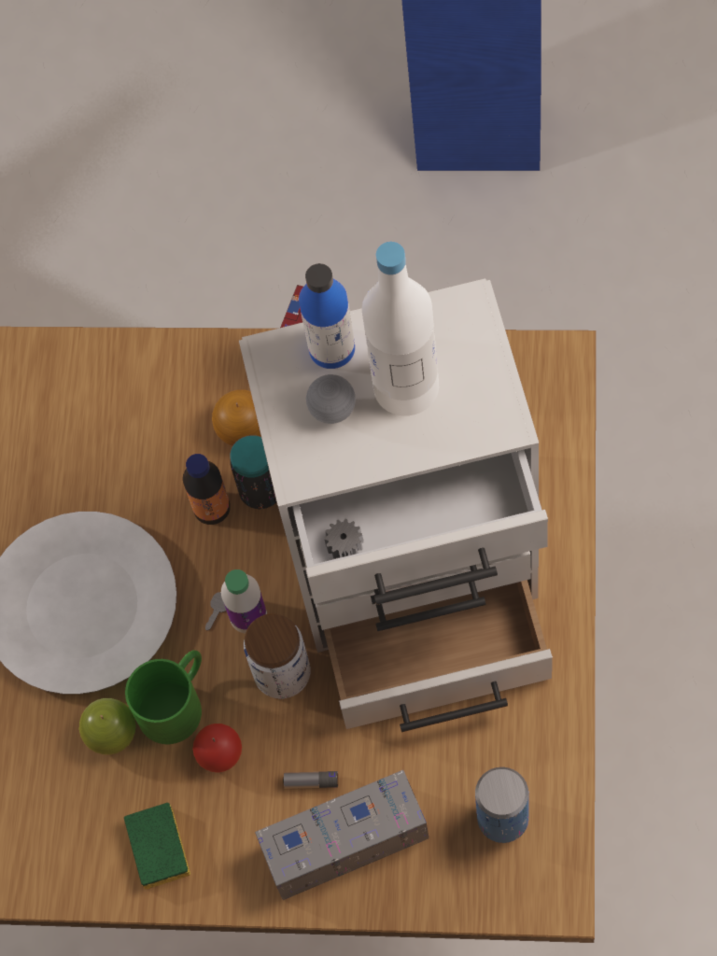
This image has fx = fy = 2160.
the bottle at pixel x=242, y=599 depth (from camera):
281 cm
est. distance the box at pixel x=343, y=835 to the bottle at pixel x=242, y=599:
34 cm
camera range to the gear at pixel x=344, y=539:
252 cm
camera depth of the point at x=299, y=841:
270 cm
